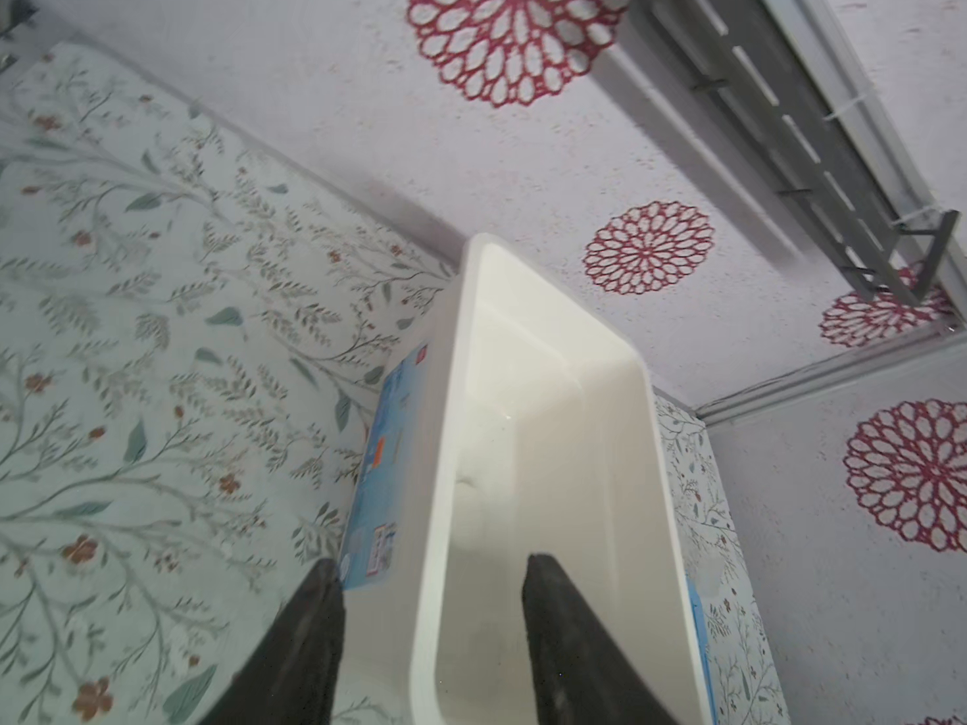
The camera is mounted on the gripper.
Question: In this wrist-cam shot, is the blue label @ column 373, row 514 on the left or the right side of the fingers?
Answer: left

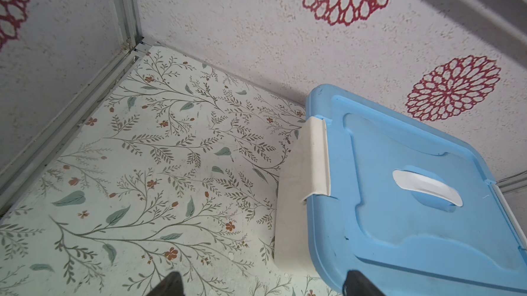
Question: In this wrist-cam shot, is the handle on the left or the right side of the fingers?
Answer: right

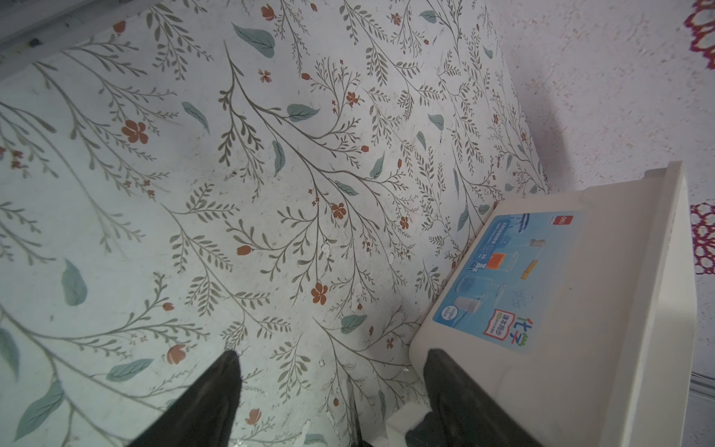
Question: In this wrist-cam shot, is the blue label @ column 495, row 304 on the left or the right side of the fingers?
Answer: right

